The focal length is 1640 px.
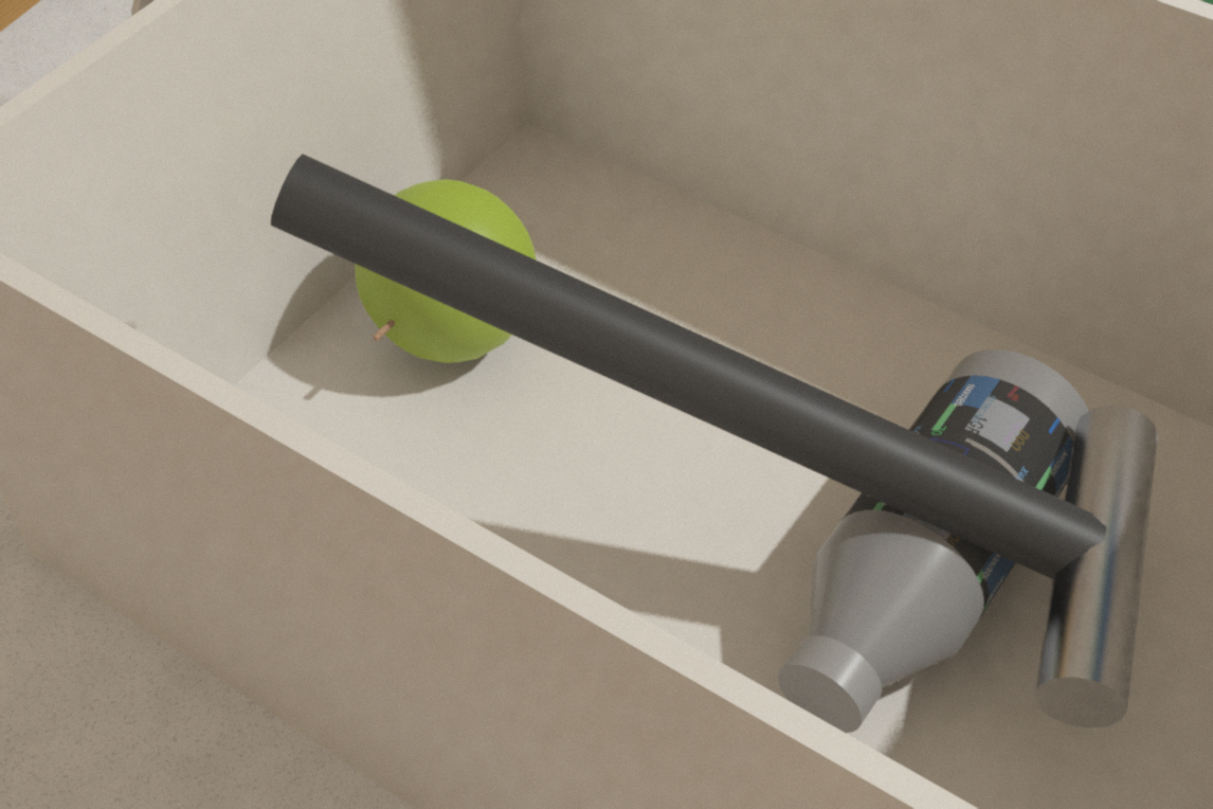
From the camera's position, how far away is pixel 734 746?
36.7cm

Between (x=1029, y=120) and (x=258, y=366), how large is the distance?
30.7 cm

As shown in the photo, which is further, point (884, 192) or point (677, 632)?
point (884, 192)

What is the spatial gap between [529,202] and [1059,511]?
289 mm

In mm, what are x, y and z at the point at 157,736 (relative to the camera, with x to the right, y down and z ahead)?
(-149, 110, 543)

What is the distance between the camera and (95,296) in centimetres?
55.3

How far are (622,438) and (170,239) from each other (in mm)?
180

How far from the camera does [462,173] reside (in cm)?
71.7

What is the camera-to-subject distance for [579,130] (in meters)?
0.726

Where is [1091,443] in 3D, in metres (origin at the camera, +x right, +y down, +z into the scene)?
(0.161, 0.013, 0.544)

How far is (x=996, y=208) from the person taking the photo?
0.614 metres

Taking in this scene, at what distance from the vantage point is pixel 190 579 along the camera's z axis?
0.510 metres

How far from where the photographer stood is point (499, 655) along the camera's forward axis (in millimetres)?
410

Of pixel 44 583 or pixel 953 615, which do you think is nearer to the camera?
pixel 953 615

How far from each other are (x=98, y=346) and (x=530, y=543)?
201 millimetres

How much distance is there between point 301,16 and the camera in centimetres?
58.0

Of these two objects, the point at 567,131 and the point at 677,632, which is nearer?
the point at 677,632
